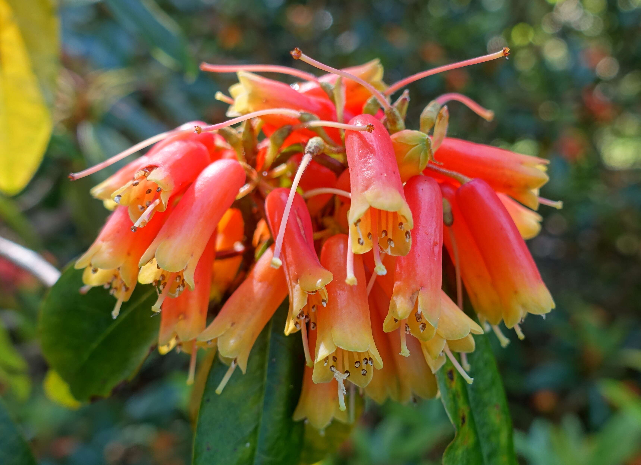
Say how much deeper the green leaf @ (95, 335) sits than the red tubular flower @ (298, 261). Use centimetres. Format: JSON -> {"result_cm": 3.9}
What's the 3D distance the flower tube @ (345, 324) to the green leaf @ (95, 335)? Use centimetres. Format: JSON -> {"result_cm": 7.0}
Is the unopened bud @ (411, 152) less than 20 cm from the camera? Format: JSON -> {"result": true}
